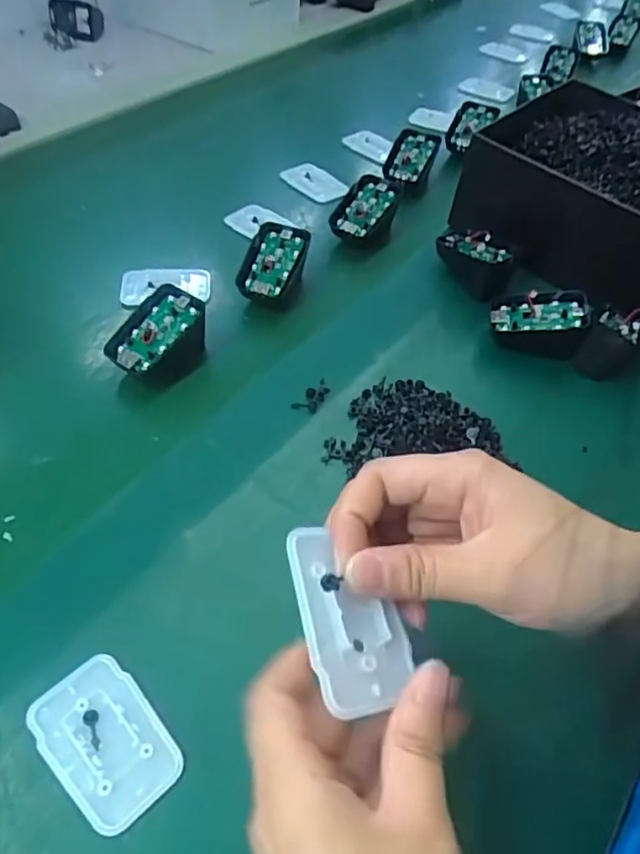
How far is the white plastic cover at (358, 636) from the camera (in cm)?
22.4
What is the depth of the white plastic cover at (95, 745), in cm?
27.1
